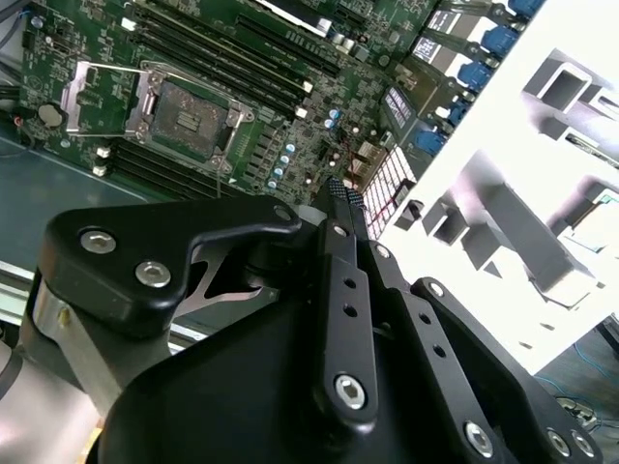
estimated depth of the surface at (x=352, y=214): 14 centimetres.
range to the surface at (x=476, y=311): 48 centimetres.
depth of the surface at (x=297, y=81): 32 centimetres.
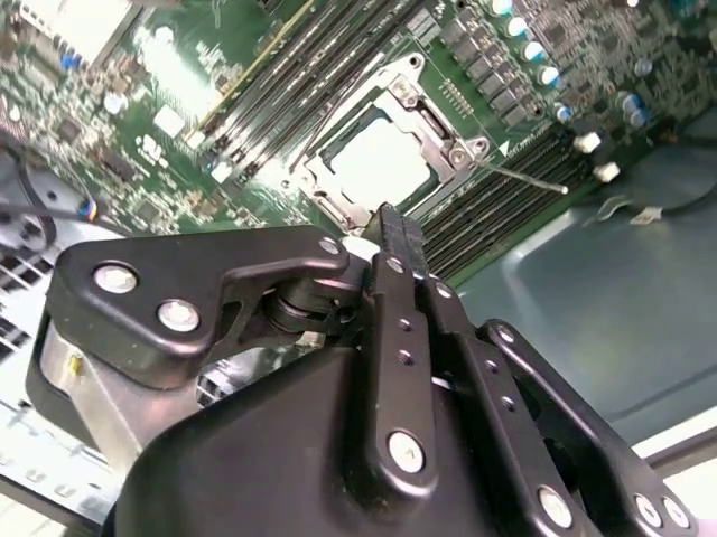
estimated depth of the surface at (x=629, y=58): 21 centimetres.
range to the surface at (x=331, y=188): 25 centimetres.
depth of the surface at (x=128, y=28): 22 centimetres.
